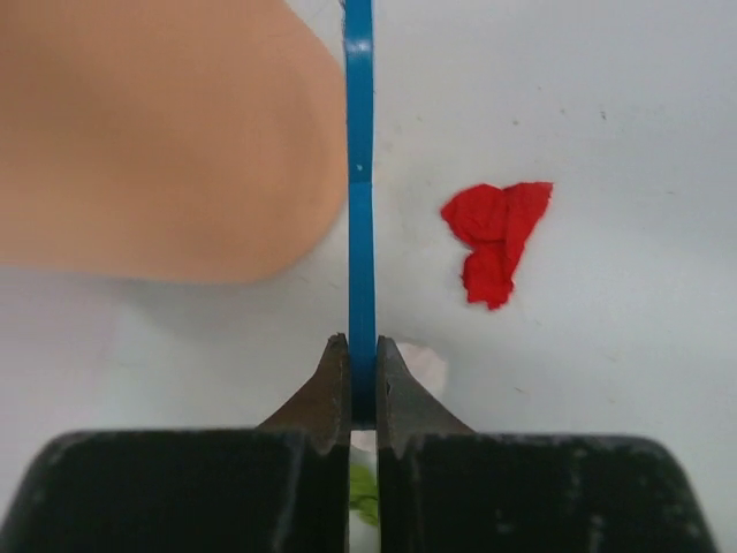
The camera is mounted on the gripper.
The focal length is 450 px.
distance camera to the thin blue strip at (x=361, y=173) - 138mm.
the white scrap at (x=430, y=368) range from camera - 277mm.
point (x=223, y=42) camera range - 214mm.
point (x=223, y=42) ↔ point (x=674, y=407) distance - 276mm.
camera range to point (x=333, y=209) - 326mm.
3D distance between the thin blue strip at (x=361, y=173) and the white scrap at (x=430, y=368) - 168mm.
